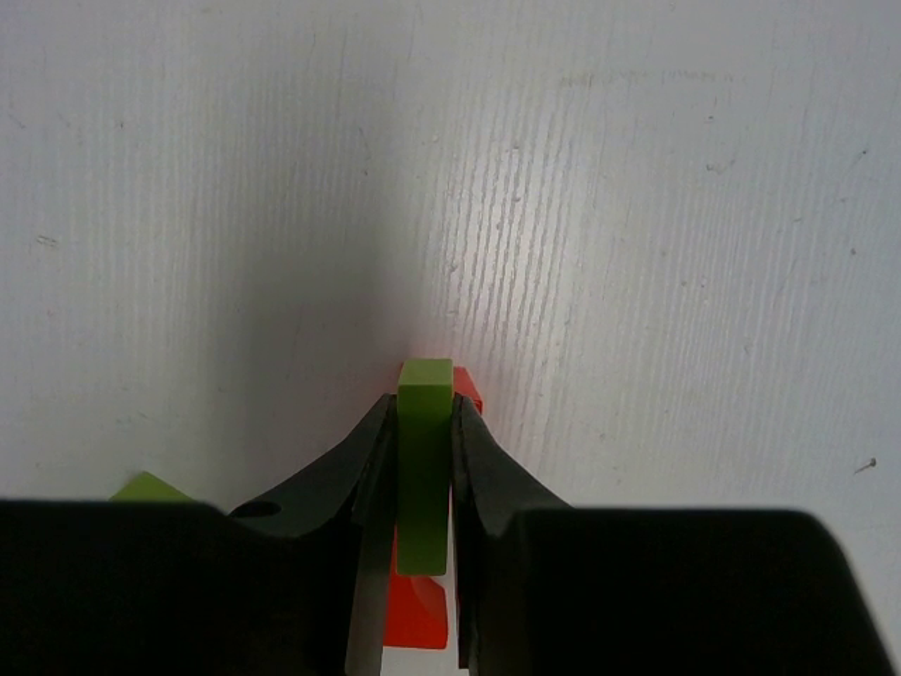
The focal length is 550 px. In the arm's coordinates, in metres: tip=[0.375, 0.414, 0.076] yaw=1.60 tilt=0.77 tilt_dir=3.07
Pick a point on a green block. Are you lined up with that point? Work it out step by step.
Green block: pixel (427, 379)
Going straight down, the gripper lands at: (427, 407)
Offset right in the image ≈ -0.001 m
Offset up in the image ≈ 0.011 m
Image right, in the arm's axes = (cos(yaw), sin(yaw)) = (cos(1.60), sin(1.60)) = (-0.029, 1.000)
Image up, in the arm's axes = (-sin(yaw), cos(yaw)) = (-1.000, -0.029)
Move = offset right × image right + offset up × image up = -0.001 × (-0.029, 1.000) + 0.011 × (-1.000, -0.029) = (-0.011, -0.001) m
Target = tip + move = (0.375, 0.414) + (-0.011, -0.001) = (0.364, 0.413) m
Length of the move = √((-0.011)² + (-0.001)²) = 0.011 m
Lined up (within 0.02 m)? 0.011 < 0.02, so yes
